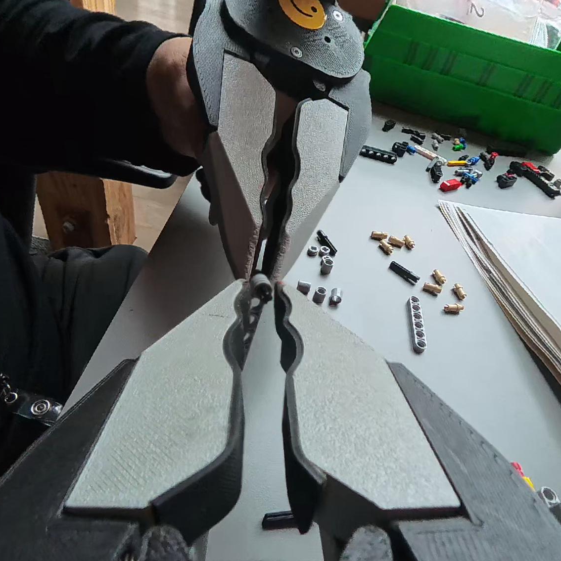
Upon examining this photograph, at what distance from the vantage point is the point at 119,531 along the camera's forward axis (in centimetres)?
5.5

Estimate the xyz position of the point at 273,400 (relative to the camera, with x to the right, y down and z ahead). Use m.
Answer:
(-0.004, 0.064, 0.199)

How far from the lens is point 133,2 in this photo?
11.388ft

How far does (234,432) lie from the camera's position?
7.3 centimetres

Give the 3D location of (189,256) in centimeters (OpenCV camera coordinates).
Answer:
(-6.2, -1.3, 26.8)

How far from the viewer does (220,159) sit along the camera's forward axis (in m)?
0.17

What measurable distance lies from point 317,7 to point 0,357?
0.24 m

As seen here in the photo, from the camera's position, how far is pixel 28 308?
0.25 meters

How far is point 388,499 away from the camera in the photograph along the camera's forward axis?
0.06 metres

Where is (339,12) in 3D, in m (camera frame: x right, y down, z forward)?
(0.029, -0.133, 0.220)

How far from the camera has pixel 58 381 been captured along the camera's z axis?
25.9 centimetres

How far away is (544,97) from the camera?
1.700ft

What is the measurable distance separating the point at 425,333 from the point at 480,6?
1.683 feet

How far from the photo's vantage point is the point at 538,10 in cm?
58.2
